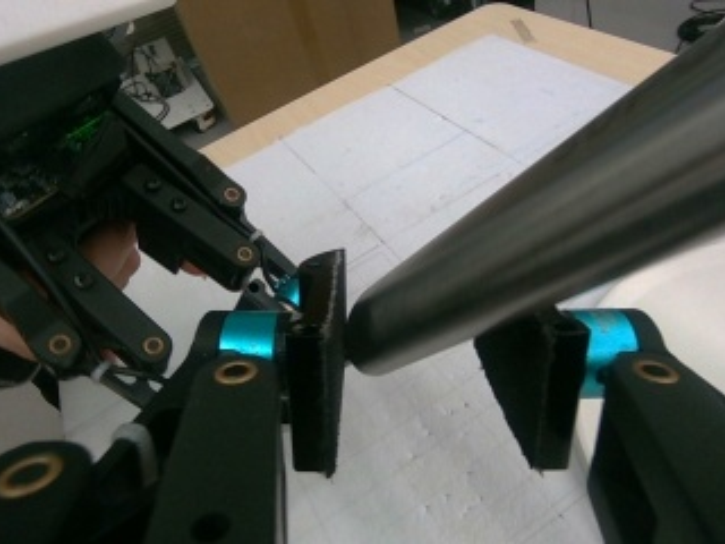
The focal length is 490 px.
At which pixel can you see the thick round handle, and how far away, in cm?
(608, 193), 5.7 cm

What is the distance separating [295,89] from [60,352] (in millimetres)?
1876

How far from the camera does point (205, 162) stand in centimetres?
16.7

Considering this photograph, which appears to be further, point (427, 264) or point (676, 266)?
point (676, 266)

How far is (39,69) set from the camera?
0.119 m

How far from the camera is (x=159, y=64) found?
1.992 m

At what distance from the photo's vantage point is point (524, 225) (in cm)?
6.5

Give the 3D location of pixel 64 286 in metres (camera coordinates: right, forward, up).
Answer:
(-0.081, 0.133, -0.004)

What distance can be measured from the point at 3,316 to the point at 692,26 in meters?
2.080

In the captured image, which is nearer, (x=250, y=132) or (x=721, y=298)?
(x=721, y=298)

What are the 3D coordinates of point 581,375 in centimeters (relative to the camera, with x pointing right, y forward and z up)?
(3.4, 7.6, -1.6)

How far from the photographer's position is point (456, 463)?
9.58 inches

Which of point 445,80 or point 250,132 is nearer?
point 445,80

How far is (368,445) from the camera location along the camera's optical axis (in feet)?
0.857

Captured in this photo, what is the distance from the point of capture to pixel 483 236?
7.1cm

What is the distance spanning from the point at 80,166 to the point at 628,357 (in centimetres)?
15.0

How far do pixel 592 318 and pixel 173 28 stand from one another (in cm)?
250.5

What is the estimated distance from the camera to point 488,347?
98 mm
